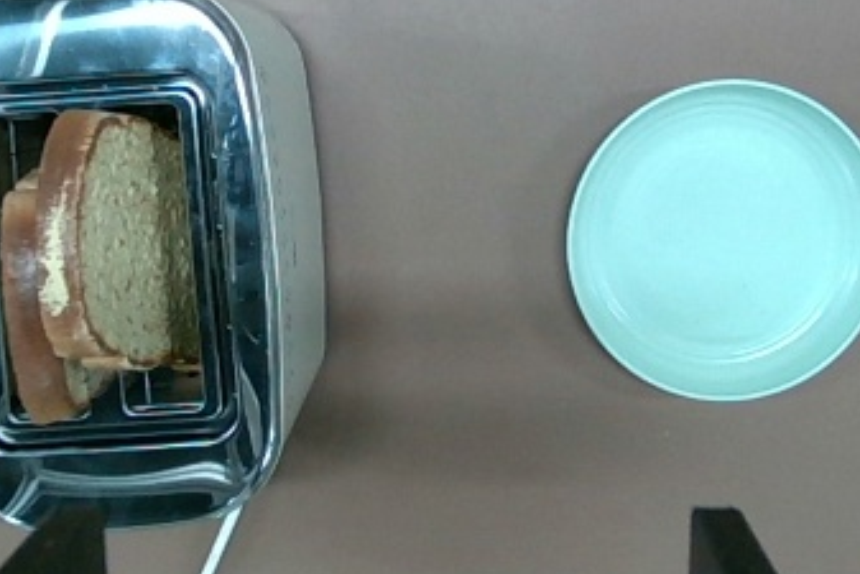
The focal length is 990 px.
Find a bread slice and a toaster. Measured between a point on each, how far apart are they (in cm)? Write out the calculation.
Bread slice: pixel (111, 225), depth ≈ 40.6 cm
Toaster: pixel (179, 442), depth ≈ 44.3 cm
Offset across the image ≈ 10.2 cm
Depth offset = 44.3 − 40.6 = 3.7 cm
Distance = √(offset across the image² + depth offset²) = √(10.2² + 3.7²) = 10.9 cm
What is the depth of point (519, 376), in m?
0.63
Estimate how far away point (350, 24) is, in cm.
61.2
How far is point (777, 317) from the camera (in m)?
0.62
